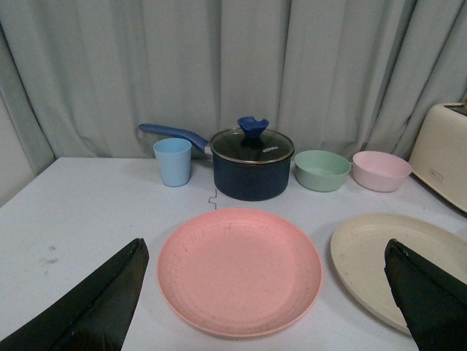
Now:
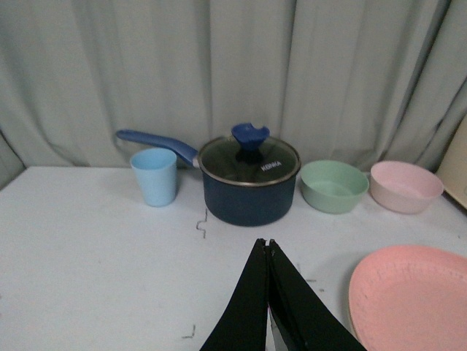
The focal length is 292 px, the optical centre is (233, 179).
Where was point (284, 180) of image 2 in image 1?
[282, 160]
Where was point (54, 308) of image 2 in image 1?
[99, 256]
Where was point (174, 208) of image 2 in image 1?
[188, 187]
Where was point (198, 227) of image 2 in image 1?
[210, 201]
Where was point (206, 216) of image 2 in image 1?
[216, 193]
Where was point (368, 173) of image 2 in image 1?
[350, 160]
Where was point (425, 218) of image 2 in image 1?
[398, 195]
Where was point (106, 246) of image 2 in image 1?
[134, 215]
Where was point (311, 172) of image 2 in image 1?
[303, 159]
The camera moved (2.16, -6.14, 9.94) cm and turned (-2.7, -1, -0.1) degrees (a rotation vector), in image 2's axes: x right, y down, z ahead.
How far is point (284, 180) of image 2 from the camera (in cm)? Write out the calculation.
Same point in image 1: (282, 160)
Lens distortion: small
Without the rotation = (282, 160) rotated by (2.7, 1, 0.1) degrees = (288, 146)
Parallax in y = 146 - 180 = -34 px
Pixels from centre = 146 - 179 = -33 px
Depth = (focal length * move down - pixels from centre * move ahead) / parallax = (292 * (-6.14) - (-33) * 9.94) / (-34) = (-1792.88 - (-328.02)) / (-34) = -1464.86 / (-34) = 43.1 cm
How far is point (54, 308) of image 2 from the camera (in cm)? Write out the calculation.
Same point in image 1: (99, 256)
Lens distortion: small
Without the rotation = (99, 256) rotated by (2.7, 1, 0.1) degrees = (106, 241)
Parallax in y = 241 - 308 = -67 px
Pixels from centre = 241 - 179 = 62 px
Depth = (focal length * move down - pixels from centre * move ahead) / parallax = (292 * (-6.14) - 62 * 9.94) / (-67) = (-1792.88 - 616.28) / (-67) = -2409.16 / (-67) = 36.0 cm
